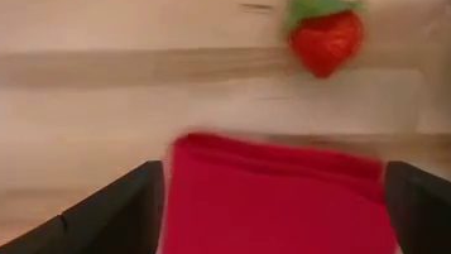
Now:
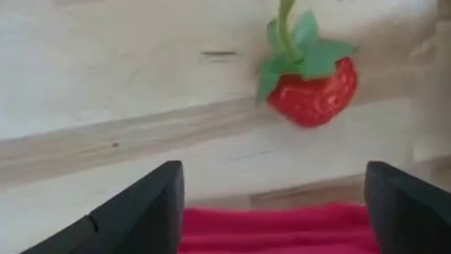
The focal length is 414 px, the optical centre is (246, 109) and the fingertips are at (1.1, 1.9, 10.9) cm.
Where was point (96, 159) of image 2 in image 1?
[140, 80]
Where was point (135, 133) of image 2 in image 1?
[176, 63]
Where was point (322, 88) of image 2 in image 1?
[331, 30]
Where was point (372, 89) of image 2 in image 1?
[383, 56]
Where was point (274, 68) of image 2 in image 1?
[296, 12]
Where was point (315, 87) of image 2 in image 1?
[325, 29]
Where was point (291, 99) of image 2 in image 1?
[305, 38]
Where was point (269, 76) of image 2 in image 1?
[292, 19]
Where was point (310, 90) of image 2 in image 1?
[321, 32]
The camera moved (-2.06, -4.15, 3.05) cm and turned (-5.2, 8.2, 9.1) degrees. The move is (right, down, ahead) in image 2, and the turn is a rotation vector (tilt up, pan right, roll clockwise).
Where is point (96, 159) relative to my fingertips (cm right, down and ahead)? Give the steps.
In image 1: (140, 80)
Lens distortion: small
With the camera's turn undone = (140, 80) rotated by (5.2, -8.2, -9.1) degrees = (66, 63)
Shift in y = 63 - 159 = -96 px
Pixels from centre = 63 - 109 = -46 px
Depth = (focal length × move down - pixels from centre × move ahead) / shift = (414 × (-4.15) - (-46) × 3.05) / (-96) = (-1718.1 - (-140.3)) / (-96) = -1577.8 / (-96) = 16.4 cm
Right of the camera = (x - centre x) × depth / focal length = (96 - 246) × 16.4 / 414 = -5.9 cm
Down from the camera = (y - centre y) × depth / focal length = (159 - 109) × 16.4 / 414 = 2.0 cm
From the fingertips = (right, down, depth) - fingertips = (-5.9, 2.0, 16.4) - (1.1, 1.9, 10.9) = (-7.0, 0.1, 5.5) cm
If I closed now, would that point be between the fingertips? no
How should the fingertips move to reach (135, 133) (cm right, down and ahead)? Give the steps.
In image 1: (176, 63)
Lens distortion: small
With the camera's turn undone = (176, 63) rotated by (5.2, -8.2, -9.1) degrees = (102, 39)
Shift in y = 39 - 133 = -94 px
Pixels from centre = 39 - 109 = -70 px
Depth = (focal length × move down - pixels from centre × move ahead) / shift = (414 × (-4.15) - (-70) × 3.05) / (-94) = (-1718.1 - (-213.5)) / (-94) = -1504.6 / (-94) = 16.0 cm
Right of the camera = (x - centre x) × depth / focal length = (135 - 246) × 16.0 / 414 = -4.3 cm
Down from the camera = (y - centre y) × depth / focal length = (133 - 109) × 16.0 / 414 = 0.9 cm
From the fingertips = (right, down, depth) - fingertips = (-4.3, 0.9, 16.0) - (1.1, 1.9, 10.9) = (-5.4, -1.0, 5.1) cm
If I closed now, would that point be between the fingertips? no
